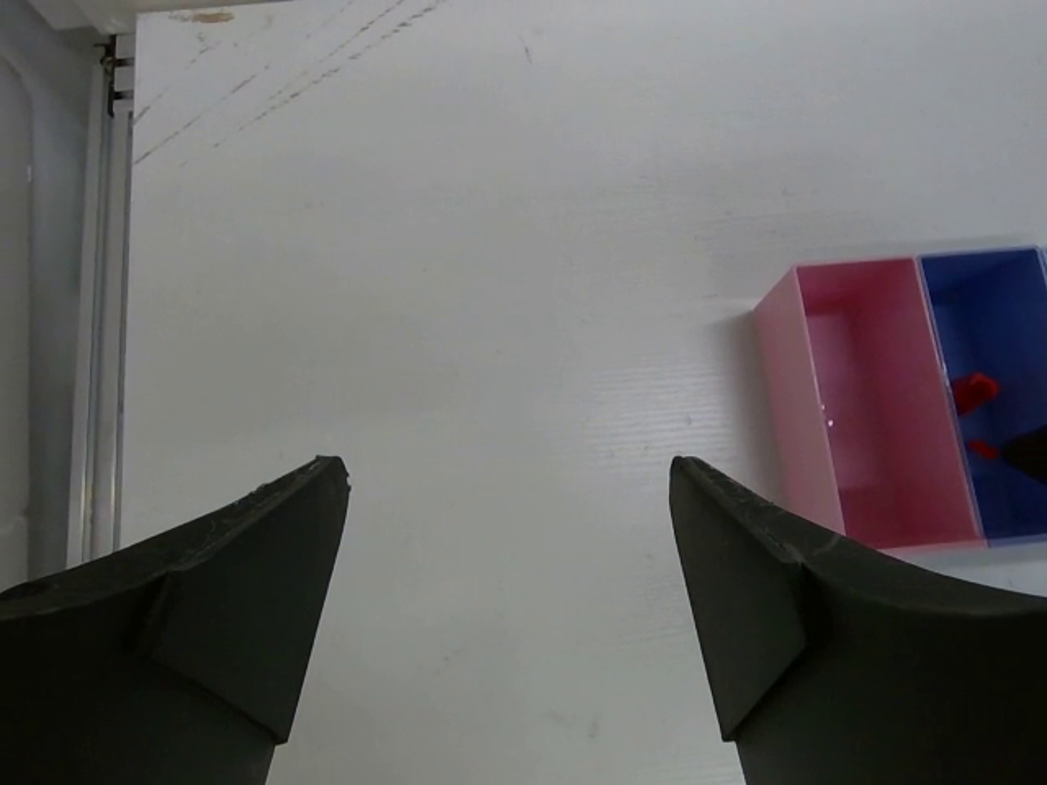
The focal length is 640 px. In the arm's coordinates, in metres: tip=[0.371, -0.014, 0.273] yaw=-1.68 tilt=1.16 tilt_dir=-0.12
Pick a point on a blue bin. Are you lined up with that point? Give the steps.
Blue bin: at (987, 295)
Spot straight below the gripper: (516, 540)
Error right in the image: about 0.303 m
Error up in the image: about 0.148 m
Image right, in the arm's axes = (cos(yaw), sin(yaw)) = (cos(-1.68), sin(-1.68)) = (-0.109, -0.994)
Image up, in the arm's axes = (-sin(yaw), cos(yaw)) = (0.994, -0.109)
Move = error right * image right + error up * image up = 0.303 * (-0.109, -0.994) + 0.148 * (0.994, -0.109) = (0.114, -0.317) m
Target = tip + move = (0.371, -0.014) + (0.114, -0.317) = (0.485, -0.331) m
Distance to move = sqrt(0.114^2 + (-0.317)^2) = 0.337 m
Lined up (within 0.02 m)? 0.337 >= 0.02, so no
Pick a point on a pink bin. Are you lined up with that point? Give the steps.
Pink bin: at (871, 458)
Spot straight below the gripper: (516, 540)
Error right in the image: about 0.228 m
Error up in the image: about 0.048 m
Image right, in the arm's axes = (cos(yaw), sin(yaw)) = (cos(-1.68), sin(-1.68)) = (-0.109, -0.994)
Image up, in the arm's axes = (-sin(yaw), cos(yaw)) = (0.994, -0.109)
Move = error right * image right + error up * image up = 0.228 * (-0.109, -0.994) + 0.048 * (0.994, -0.109) = (0.023, -0.232) m
Target = tip + move = (0.371, -0.014) + (0.023, -0.232) = (0.394, -0.246) m
Distance to move = sqrt(0.023^2 + (-0.232)^2) = 0.233 m
Lined up (within 0.02 m)? 0.233 >= 0.02, so no
